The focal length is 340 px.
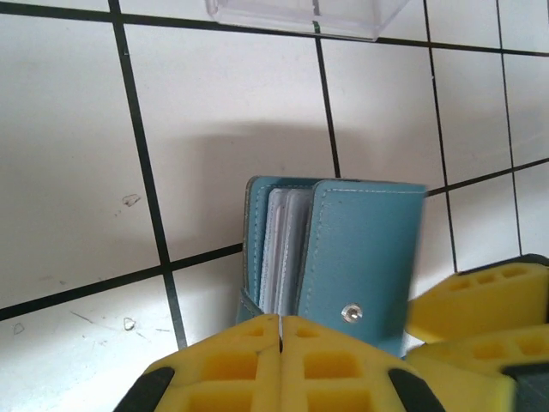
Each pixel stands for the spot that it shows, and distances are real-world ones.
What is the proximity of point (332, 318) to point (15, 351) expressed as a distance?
11.2cm

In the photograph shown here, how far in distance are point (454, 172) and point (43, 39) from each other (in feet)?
0.822

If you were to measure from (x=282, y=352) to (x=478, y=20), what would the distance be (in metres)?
0.306

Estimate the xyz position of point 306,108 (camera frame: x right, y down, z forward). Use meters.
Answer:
(0.018, -0.052, 0.177)

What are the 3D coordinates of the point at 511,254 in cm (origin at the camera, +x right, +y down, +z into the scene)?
(20.7, 4.0, 29.1)

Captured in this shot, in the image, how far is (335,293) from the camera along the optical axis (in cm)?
12.9

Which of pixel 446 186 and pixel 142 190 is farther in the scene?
pixel 446 186

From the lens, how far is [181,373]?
0.062 m

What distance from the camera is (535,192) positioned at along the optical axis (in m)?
0.314

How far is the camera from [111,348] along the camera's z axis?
129 mm

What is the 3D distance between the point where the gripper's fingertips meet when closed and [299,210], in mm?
44

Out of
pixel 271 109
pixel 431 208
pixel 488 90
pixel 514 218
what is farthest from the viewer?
pixel 514 218

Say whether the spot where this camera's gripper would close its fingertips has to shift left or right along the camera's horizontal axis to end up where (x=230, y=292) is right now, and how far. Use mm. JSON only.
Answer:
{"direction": "left", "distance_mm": 21}

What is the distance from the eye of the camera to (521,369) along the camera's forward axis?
0.329ft

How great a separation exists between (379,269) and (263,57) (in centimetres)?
11.2

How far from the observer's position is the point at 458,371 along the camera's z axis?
0.110 m

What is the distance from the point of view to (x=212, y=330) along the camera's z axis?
0.150 metres

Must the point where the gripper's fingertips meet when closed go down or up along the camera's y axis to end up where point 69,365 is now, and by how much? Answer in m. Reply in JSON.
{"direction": "down", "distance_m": 0.023}

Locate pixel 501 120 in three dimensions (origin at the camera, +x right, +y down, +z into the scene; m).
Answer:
(0.191, -0.073, 0.281)

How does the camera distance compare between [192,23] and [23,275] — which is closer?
[23,275]

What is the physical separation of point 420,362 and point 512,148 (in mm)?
251

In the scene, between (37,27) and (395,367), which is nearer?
(395,367)

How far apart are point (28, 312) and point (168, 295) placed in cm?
4.8

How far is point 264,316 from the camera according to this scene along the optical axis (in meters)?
0.088

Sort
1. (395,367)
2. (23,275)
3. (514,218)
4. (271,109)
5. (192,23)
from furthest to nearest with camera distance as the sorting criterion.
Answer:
(514,218) > (271,109) > (192,23) > (23,275) > (395,367)

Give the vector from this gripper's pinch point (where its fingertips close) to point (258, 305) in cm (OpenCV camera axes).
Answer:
(-0.7, 0.3, 3.5)

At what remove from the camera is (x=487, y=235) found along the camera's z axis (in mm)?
270
